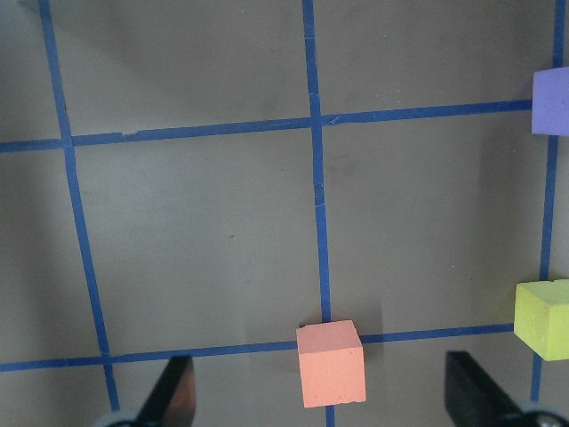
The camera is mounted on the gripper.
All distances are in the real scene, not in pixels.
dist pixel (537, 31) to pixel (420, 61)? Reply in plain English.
Between pixel (537, 31) and pixel (420, 61), the distance is 4.5 in.
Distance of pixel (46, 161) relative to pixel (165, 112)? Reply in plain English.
The straight-line distance between pixel (165, 112) and pixel (46, 161) is 5.1 in.
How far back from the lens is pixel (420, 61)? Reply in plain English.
In this image, the depth of pixel (420, 61) is roughly 15.5 in.
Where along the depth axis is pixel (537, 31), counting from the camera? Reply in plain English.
The depth of pixel (537, 31) is 15.3 in.
